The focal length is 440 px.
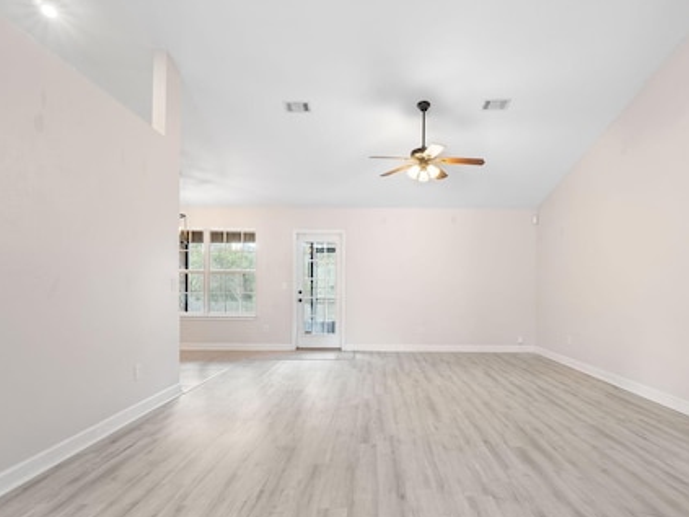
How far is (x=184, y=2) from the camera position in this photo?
3.89 meters

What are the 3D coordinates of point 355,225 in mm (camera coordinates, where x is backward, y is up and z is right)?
(-8017, 559, 236)

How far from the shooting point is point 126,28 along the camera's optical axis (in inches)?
169

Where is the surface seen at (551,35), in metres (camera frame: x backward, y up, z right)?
(-3.99, 1.98, 1.86)

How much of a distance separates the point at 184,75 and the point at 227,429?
3.59m

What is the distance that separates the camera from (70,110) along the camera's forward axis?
3038mm

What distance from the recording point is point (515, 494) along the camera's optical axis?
2.16 m

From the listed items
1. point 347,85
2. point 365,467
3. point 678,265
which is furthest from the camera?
point 347,85

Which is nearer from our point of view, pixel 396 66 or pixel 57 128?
pixel 57 128

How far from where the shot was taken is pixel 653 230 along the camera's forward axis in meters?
4.22

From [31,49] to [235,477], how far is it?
265cm

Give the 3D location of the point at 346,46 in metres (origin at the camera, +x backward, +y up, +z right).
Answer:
(-4.27, 1.95, 0.04)

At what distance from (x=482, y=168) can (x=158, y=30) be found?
4437 millimetres

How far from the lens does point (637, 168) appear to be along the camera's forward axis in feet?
15.1

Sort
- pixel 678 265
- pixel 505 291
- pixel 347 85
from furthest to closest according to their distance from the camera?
1. pixel 505 291
2. pixel 347 85
3. pixel 678 265

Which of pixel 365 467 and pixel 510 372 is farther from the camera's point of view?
pixel 510 372

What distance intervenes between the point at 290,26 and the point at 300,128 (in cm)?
167

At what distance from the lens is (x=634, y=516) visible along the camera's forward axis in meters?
1.92

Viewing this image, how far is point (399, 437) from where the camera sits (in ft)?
10.2

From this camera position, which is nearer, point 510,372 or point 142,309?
point 142,309

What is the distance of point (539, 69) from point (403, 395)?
139 inches

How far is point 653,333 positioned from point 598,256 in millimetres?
1470

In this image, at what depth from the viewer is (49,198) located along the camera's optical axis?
282cm
